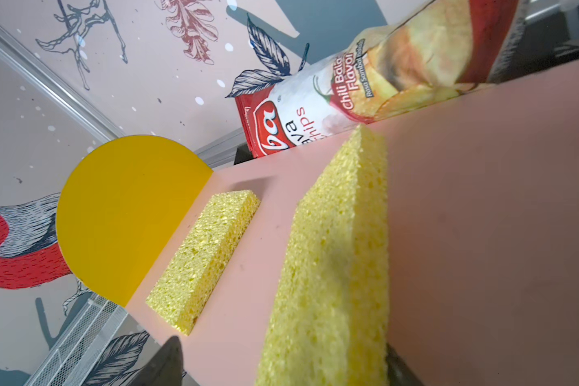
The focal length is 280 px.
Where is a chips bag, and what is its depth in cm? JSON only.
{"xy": [408, 65], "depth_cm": 16.7}
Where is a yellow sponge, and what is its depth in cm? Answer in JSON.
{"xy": [183, 289], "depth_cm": 22.3}
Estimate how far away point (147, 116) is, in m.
0.57
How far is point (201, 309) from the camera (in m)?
0.22
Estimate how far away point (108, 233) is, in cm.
32.1
